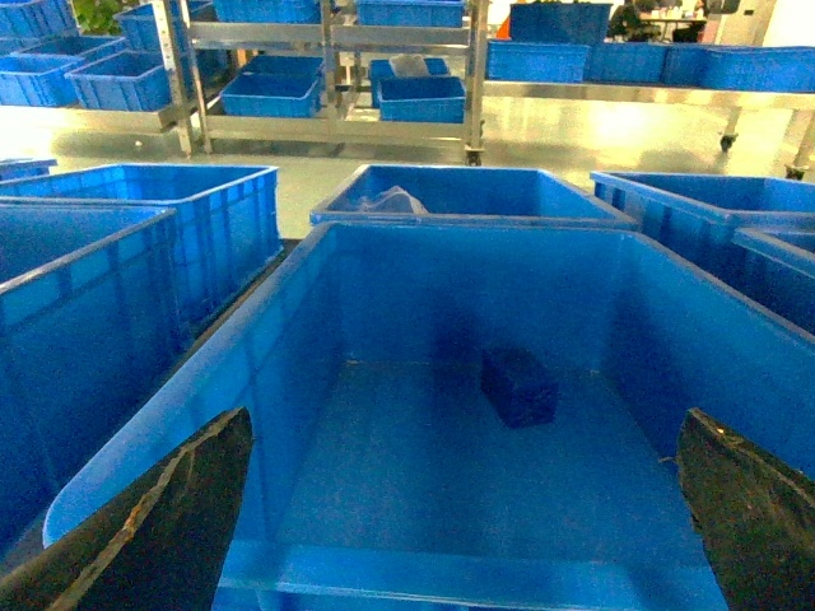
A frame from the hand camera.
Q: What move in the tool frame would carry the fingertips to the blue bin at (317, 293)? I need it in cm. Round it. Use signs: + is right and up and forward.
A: (-9, -13, 31)
